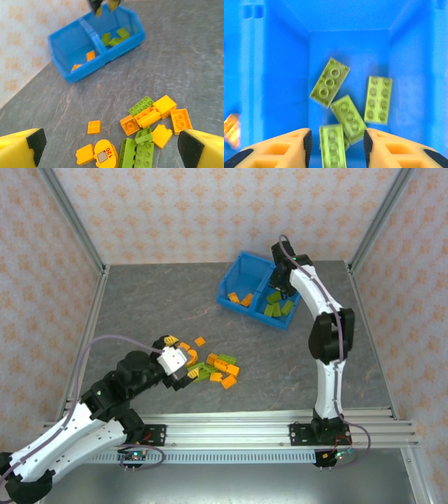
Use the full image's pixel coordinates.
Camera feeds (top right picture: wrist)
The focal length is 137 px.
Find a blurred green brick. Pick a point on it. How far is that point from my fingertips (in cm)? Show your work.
Where the fingertips would meet: pixel (337, 134), depth ≈ 9.3 cm
Blurred green brick: pixel (333, 148), depth ≈ 18.1 cm
Forward = object depth − fingertip depth = 18.1 − 9.3 = 8.8 cm
Right of the fingertips ≈ -0.6 cm
Down from the fingertips ≈ 5.3 cm
Distance = √(forward² + right² + down²) = √(8.8² + (-0.6)² + 5.3²) = 10.3 cm
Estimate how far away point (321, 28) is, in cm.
20.4
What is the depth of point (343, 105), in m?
0.20
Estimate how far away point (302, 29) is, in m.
0.19
